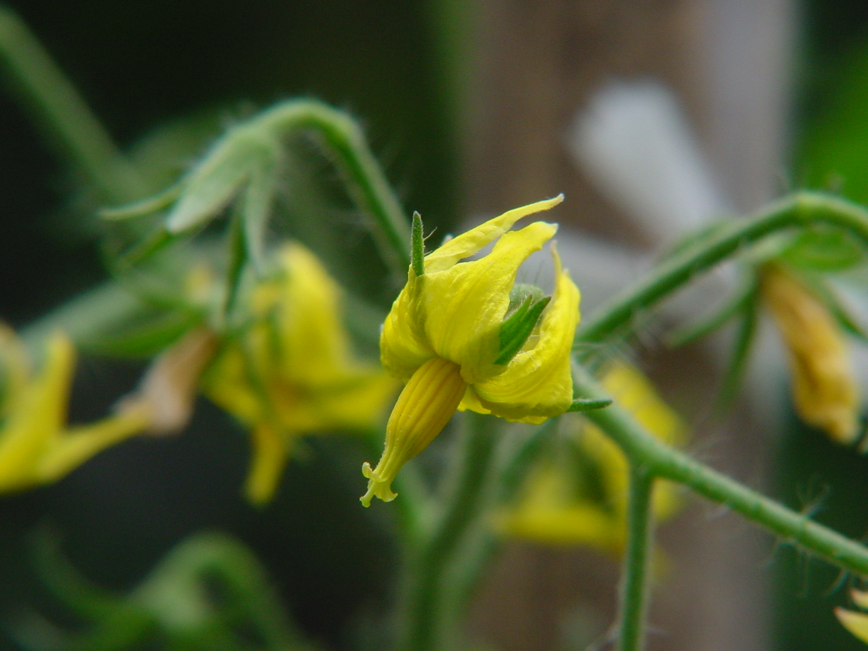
Question: Before I do anything, I need to know how wide the wilting yellow flower at x=474, y=340 is. In inches, please. Reply in plain English.
Answer: Somewhere near 0.4 in.

Question: What's nearer the camera in this picture, the green sepal at x=738, y=357 or the wilting yellow flower at x=474, y=340? Reply in plain English.
Answer: Should be the wilting yellow flower.

Question: How long is the wilting yellow flower at x=474, y=340 physically? In inches, please. Reply in plain English.
Answer: Roughly 0.6 in at its longest.

Question: The yellow stamen tube and the yellow petal at x=814, y=357: which one is nearer to the camera? Reply in plain English.
Answer: The yellow stamen tube, by the look of it.

